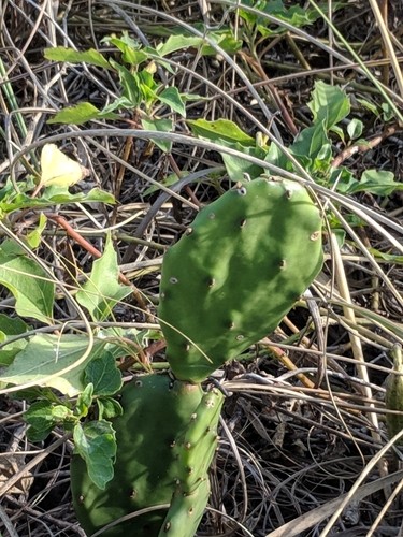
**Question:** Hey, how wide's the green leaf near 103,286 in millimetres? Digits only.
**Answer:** 38

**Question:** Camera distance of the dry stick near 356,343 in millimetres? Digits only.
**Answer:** 1286

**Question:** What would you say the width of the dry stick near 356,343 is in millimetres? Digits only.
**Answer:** 8

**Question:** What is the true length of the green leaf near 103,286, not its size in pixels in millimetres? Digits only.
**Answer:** 68

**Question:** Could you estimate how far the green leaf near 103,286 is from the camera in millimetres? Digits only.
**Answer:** 1139

